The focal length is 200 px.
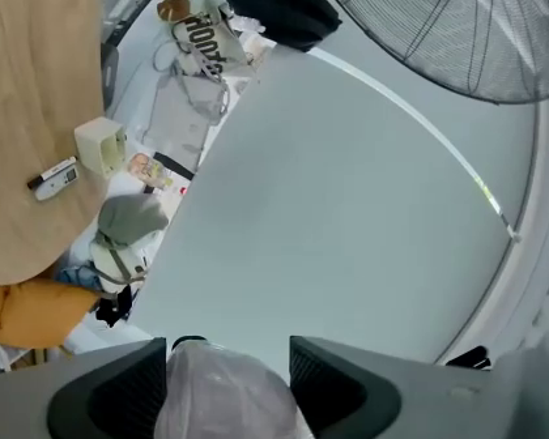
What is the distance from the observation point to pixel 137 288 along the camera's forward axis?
0.859 meters

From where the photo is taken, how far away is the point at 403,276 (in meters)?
0.981

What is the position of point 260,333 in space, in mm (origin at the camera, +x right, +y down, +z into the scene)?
(-55, 583, 904)

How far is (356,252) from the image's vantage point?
945 millimetres

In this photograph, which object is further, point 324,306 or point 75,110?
point 324,306

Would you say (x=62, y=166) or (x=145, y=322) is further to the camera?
(x=145, y=322)

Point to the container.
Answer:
(218,429)

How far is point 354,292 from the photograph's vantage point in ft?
3.123

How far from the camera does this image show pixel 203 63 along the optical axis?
0.668 m

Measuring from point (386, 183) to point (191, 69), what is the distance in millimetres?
1008

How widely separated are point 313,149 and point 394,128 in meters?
0.475

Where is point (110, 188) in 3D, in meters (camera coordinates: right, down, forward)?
(-0.692, -0.152, 0.667)

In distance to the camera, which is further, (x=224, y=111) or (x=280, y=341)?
(x=280, y=341)

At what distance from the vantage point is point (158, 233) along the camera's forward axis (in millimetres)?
822

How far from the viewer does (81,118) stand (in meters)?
0.324

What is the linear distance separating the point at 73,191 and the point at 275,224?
773mm

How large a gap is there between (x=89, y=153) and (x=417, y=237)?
1402 mm

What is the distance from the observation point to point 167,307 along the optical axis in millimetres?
849
